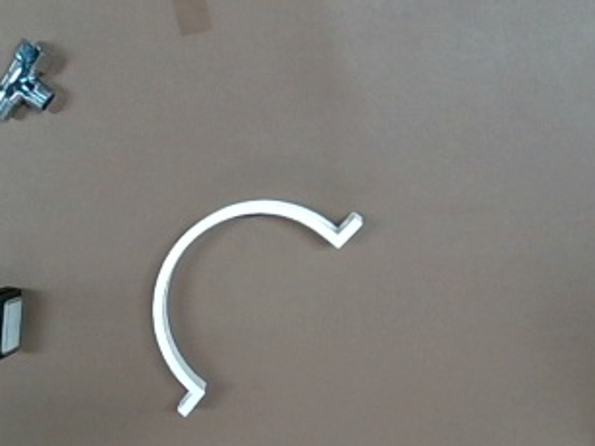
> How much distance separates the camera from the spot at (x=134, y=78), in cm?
54.3 centimeters
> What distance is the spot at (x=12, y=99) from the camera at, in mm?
529 millimeters
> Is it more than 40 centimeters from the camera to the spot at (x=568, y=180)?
yep
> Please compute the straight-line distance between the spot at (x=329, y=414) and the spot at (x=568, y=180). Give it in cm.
25.2 centimeters
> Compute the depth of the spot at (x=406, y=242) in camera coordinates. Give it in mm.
565 millimeters
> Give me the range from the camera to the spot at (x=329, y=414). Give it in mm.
578 millimeters
